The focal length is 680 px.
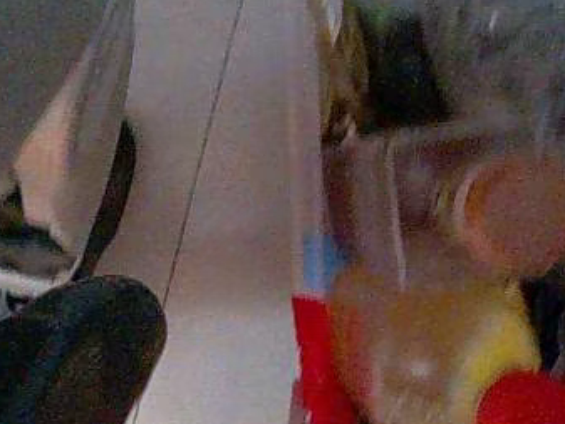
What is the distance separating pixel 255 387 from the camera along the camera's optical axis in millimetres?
579

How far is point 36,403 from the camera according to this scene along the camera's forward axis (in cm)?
6.6

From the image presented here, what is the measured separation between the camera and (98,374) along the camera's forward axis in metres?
0.079

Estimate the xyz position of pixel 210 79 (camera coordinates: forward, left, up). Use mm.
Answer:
(596, 63, 115)

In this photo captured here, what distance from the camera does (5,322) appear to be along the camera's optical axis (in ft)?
0.254

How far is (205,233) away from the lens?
598 millimetres

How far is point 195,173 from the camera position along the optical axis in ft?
1.978

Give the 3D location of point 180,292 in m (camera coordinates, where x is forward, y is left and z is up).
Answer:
(0.588, 0.088, -0.070)

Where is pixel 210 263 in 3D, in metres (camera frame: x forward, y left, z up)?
(0.594, 0.063, -0.046)

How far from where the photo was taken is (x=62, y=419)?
7.0cm

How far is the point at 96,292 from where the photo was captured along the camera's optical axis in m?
0.085

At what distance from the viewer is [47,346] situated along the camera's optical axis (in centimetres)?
7.3
